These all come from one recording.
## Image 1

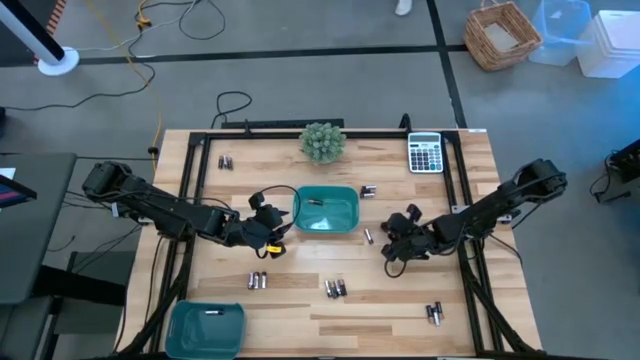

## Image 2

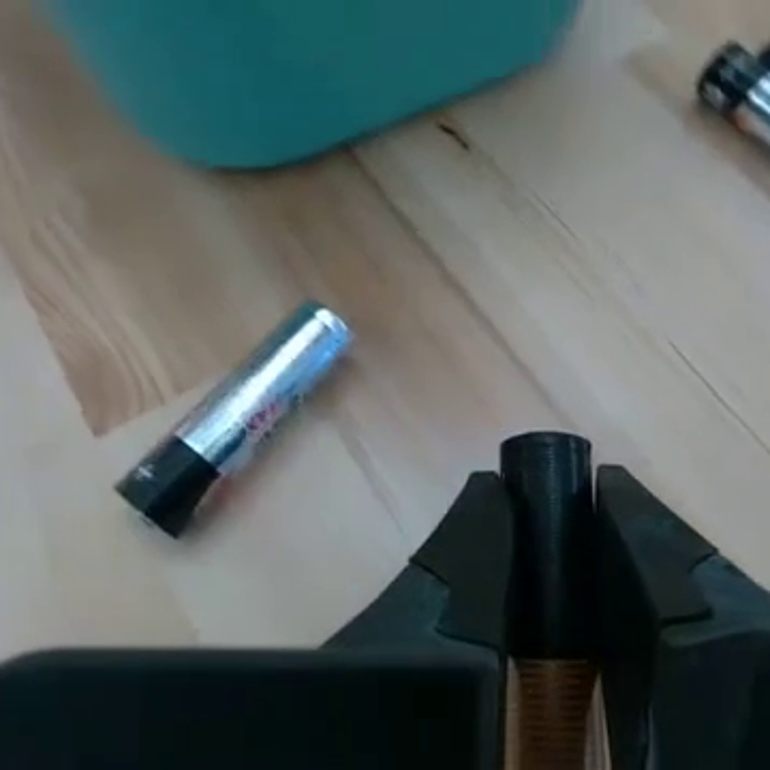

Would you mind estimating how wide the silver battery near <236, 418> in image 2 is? About 0.013 m
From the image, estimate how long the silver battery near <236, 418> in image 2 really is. About 0.051 m
